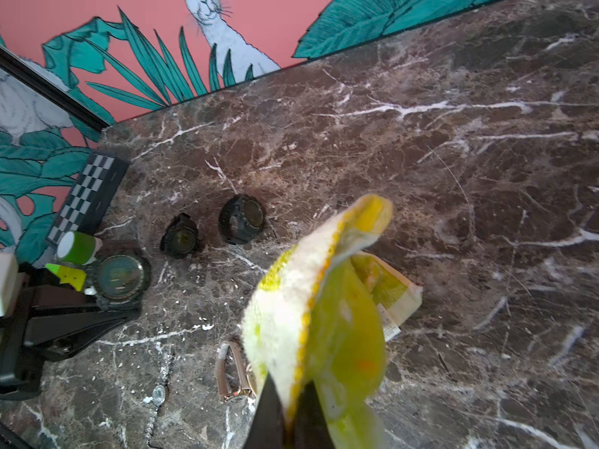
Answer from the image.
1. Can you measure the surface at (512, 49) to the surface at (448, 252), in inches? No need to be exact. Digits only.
10
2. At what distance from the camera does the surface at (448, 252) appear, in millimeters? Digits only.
290
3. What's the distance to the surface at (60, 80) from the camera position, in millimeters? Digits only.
617
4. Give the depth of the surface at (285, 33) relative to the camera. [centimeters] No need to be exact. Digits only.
47
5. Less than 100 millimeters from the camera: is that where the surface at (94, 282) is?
no
